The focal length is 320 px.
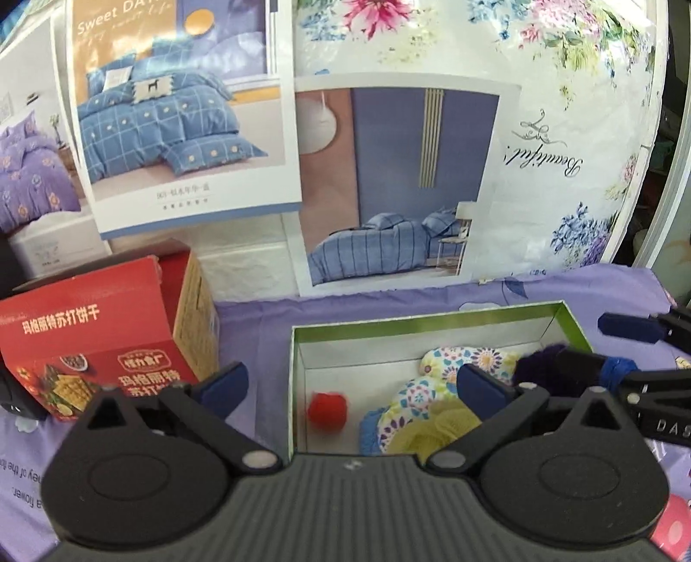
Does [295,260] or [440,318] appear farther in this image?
[295,260]

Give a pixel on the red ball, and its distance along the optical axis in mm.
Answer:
(327, 411), 273 mm

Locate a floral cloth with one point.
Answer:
[464,359]

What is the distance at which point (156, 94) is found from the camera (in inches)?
7.32

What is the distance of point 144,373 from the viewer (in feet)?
0.72

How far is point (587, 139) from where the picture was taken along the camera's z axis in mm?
276

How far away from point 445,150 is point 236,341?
0.28m

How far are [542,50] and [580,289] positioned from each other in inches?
12.86

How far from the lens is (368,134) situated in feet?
0.80

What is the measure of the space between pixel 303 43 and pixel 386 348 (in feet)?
0.92

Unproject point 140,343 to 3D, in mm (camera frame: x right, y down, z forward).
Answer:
(-162, 42, 200)

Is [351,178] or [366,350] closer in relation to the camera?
[351,178]

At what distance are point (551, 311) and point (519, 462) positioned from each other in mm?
297

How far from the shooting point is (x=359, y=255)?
0.34 metres

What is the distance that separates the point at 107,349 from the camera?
0.20m

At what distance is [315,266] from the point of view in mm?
348

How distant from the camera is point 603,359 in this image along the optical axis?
13.8 cm

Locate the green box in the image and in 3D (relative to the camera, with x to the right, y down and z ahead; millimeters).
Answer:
(432, 319), at (69, 29, 285)

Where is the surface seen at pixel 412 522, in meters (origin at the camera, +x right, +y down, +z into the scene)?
(0.010, 0.040, 0.043)

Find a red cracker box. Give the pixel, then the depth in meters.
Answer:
(99, 346), 0.192 meters

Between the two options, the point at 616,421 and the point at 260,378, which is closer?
the point at 616,421
